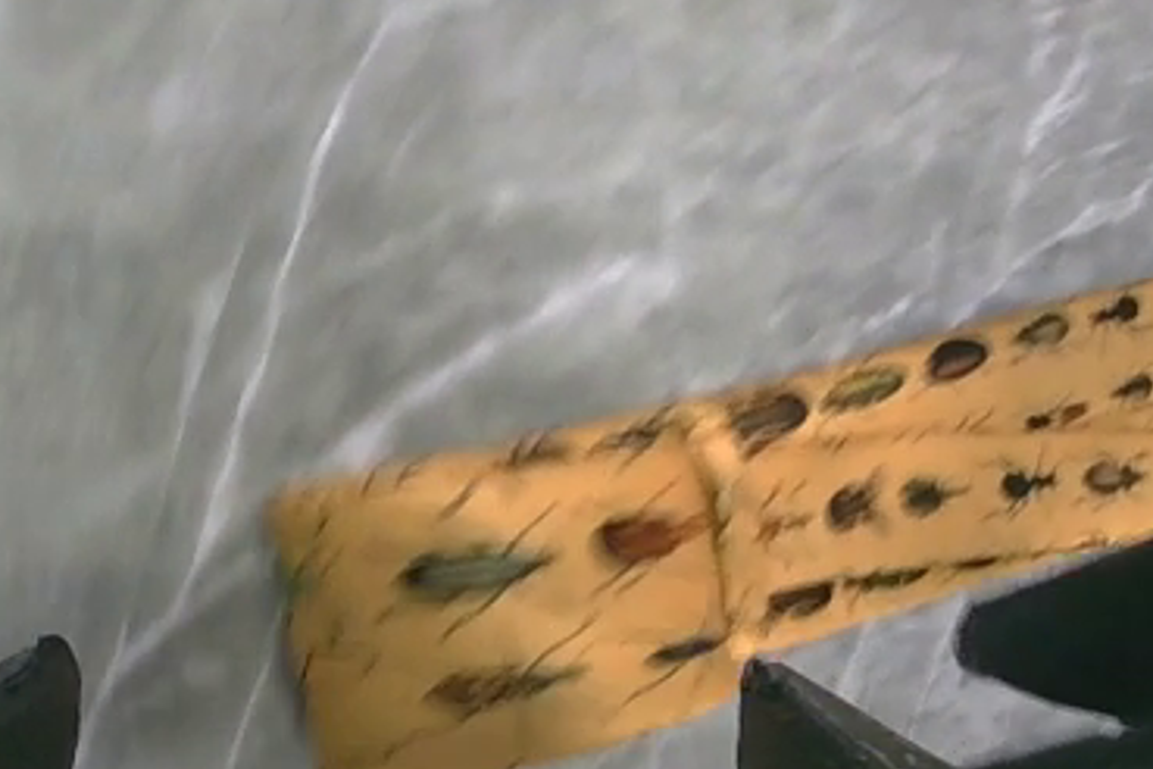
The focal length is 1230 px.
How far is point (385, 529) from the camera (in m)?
0.224
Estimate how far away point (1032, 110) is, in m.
0.349
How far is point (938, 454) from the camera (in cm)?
32.7
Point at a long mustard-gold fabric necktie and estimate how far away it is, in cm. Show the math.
Pixel: (1051, 420)
Endpoints: (754, 385), (815, 637)
Size in the image = sqrt((815 - 754)^2 + (637 - 385)^2) = 259 px
Physical size ≈ 6.6 cm
Depth = focal length * physical size / size in the image = 1230 * 6.6 / 259 = 31.3 cm
